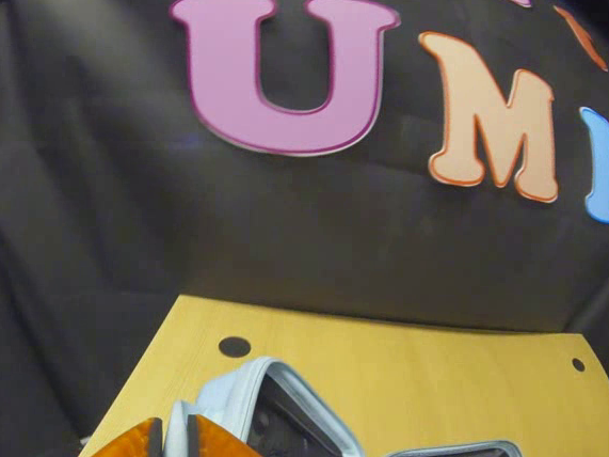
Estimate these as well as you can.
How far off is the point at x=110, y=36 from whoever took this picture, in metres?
approx. 0.412 m
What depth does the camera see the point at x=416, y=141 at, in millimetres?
approx. 540 mm
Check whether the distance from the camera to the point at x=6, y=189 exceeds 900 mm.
nope
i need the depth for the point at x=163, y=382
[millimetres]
approx. 399 mm
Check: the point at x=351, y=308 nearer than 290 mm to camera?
nope
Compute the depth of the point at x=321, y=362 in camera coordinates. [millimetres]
approx. 508 mm
